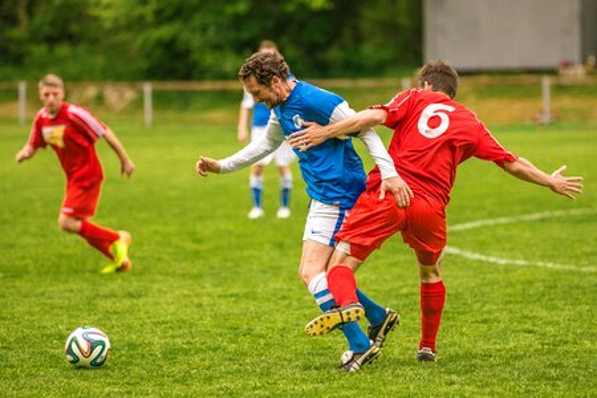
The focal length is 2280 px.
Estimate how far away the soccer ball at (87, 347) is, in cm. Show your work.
Edge pixels: (64, 347), (110, 347)
Physical size: about 26.4 cm
Size in the image = 110 - 64 = 46 px
Depth = focal length * physical size / size in the image = 2280 * 26.4 / 46 = 1308.5 cm
